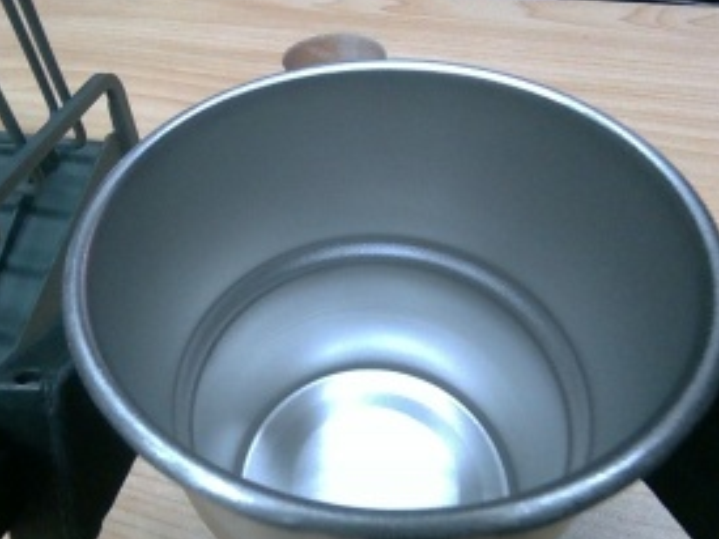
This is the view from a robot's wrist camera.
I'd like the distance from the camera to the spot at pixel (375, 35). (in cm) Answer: 29.3 cm
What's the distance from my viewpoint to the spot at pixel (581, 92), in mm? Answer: 250 mm
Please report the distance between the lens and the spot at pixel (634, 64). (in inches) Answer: 10.5 in
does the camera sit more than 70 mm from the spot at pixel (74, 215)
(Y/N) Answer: Y
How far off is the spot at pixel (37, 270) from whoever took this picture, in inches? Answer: 5.6 in
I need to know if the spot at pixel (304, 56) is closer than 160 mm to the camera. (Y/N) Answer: N
